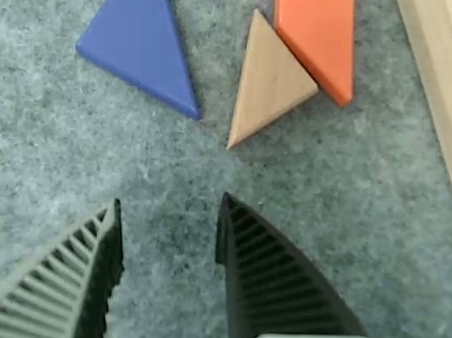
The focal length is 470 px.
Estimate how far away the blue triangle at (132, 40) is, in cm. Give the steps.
True size ≈ 3.4 cm
Edges: (81, 55), (178, 27)
Size in the image = √((178 − 81)² + (55 − 27)²) = 101 px
Depth = focal length × true size ÷ size in the image = 470 × 3.4 ÷ 101 = 15.8 cm
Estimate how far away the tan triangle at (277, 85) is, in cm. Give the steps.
True size ≈ 2.5 cm
Edges: (240, 78), (315, 93)
Size in the image = √((315 − 240)² + (93 − 78)²) = 76 px
Depth = focal length × true size ÷ size in the image = 470 × 2.5 ÷ 76 = 15.5 cm
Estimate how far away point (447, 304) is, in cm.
15.1
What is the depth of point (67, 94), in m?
0.164
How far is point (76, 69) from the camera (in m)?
0.166
